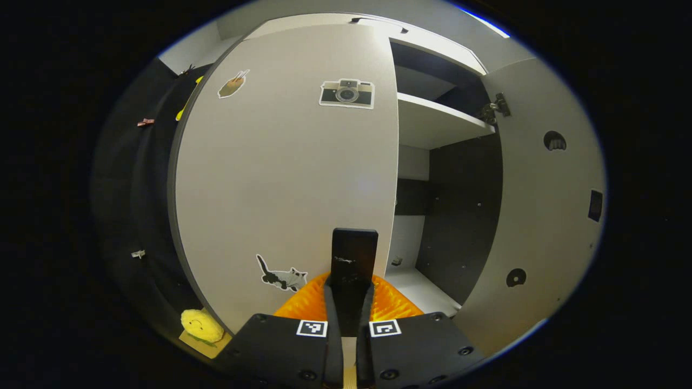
**Question:** For this image, determine the depth of the spot at pixel column 372, row 246.
(1) 3.9 cm
(2) 2.4 cm
(3) 11.0 cm
(4) 6.6 cm
**Answer:** 3

**Question:** Which is at a greater distance from the camera, the spot at pixel column 446, row 173 or the spot at pixel column 259, row 295?
(1) the spot at pixel column 446, row 173
(2) the spot at pixel column 259, row 295
**Answer:** 1

**Question:** If I'm looking through this camera, how far away is the spot at pixel column 354, row 286?
(1) 11.3 cm
(2) 18.1 cm
(3) 46.7 cm
(4) 29.1 cm
**Answer:** 1

**Question:** The spot at pixel column 261, row 84 is how far from the camera?
(1) 27.6 cm
(2) 13.0 cm
**Answer:** 2

**Question:** how far away is the spot at pixel column 345, row 210 from the camera in this shot
(1) 8.0 cm
(2) 14.9 cm
**Answer:** 2

**Question:** What is the true 3D distance from the spot at pixel column 372, row 246 to the spot at pixel column 259, row 295?
(1) 9.7 cm
(2) 15.2 cm
**Answer:** 2

**Question:** If I'm looking through this camera, how far away is the spot at pixel column 314, row 71?
(1) 22.2 cm
(2) 13.4 cm
**Answer:** 2

